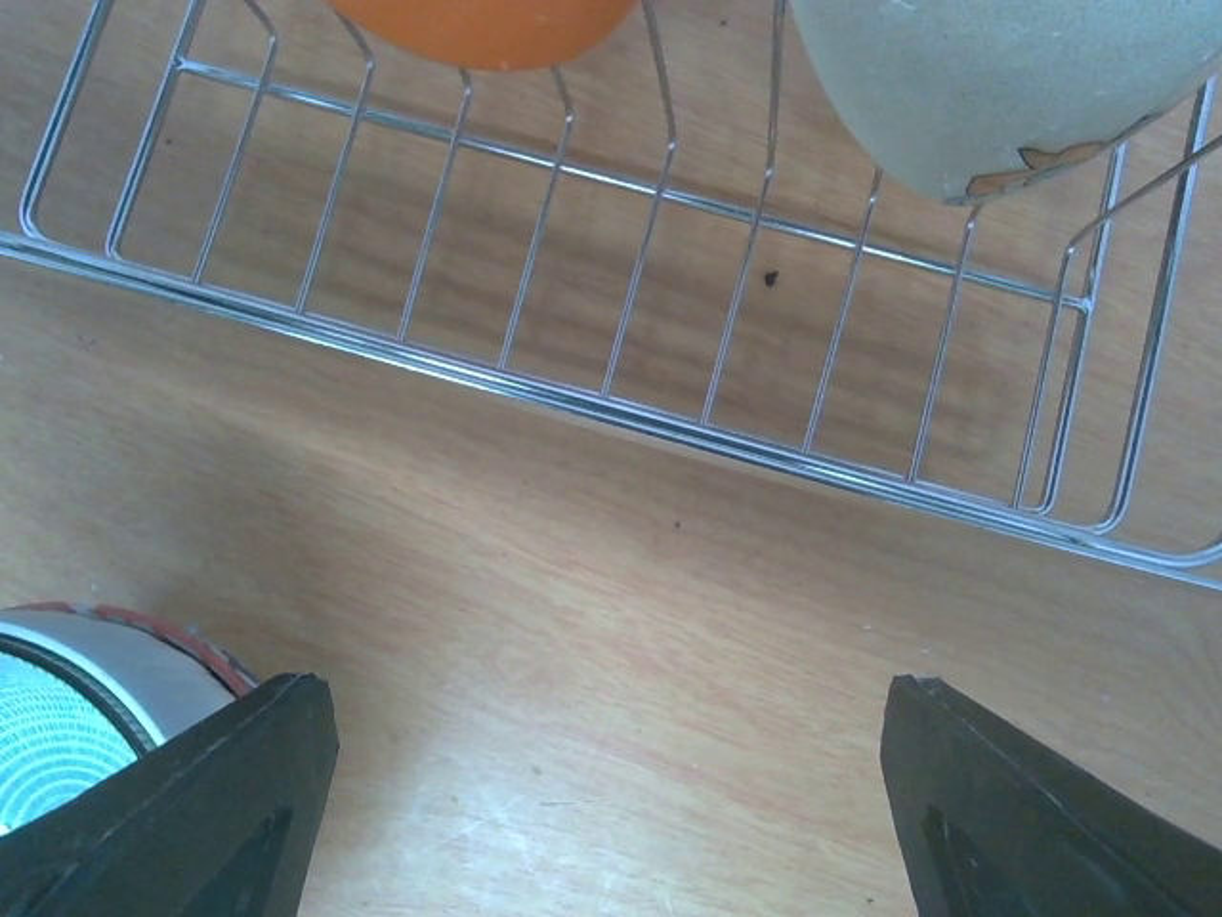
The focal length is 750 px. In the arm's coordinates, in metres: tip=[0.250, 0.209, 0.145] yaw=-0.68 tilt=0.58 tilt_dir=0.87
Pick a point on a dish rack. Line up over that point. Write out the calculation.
Dish rack: pixel (927, 447)
Where the gripper would land: (606, 622)
Offset right in the image ~ 0.102 m
Offset up in the image ~ 0.053 m
Image right, in the arm's axes = (cos(yaw), sin(yaw)) = (cos(-0.68), sin(-0.68)) = (0.778, -0.629)
Image up, in the arm's axes = (-sin(yaw), cos(yaw)) = (0.629, 0.778)
Move = offset right * image right + offset up * image up = 0.102 * (0.778, -0.629) + 0.053 * (0.629, 0.778) = (0.113, -0.023) m
Goal = tip + move = (0.250, 0.209) + (0.113, -0.023) = (0.363, 0.186) m
Length of the move = sqrt(0.113**2 + (-0.023)**2) = 0.115 m
Lined up before the move (within 0.02 m)? 0.115 >= 0.02, so no
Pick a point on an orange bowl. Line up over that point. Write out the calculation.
Orange bowl: pixel (464, 33)
Where the gripper would land: (606, 622)
Offset right in the image ~ -0.032 m
Offset up in the image ~ 0.140 m
Image right, in the arm's axes = (cos(yaw), sin(yaw)) = (cos(-0.68), sin(-0.68)) = (0.778, -0.629)
Image up, in the arm's axes = (-sin(yaw), cos(yaw)) = (0.629, 0.778)
Move = offset right * image right + offset up * image up = -0.032 * (0.778, -0.629) + 0.140 * (0.629, 0.778) = (0.063, 0.129) m
Goal = tip + move = (0.250, 0.209) + (0.063, 0.129) = (0.313, 0.338) m
Length of the move = sqrt(0.063**2 + 0.129**2) = 0.144 m
Lined up before the move (within 0.02 m)? 0.144 >= 0.02, so no
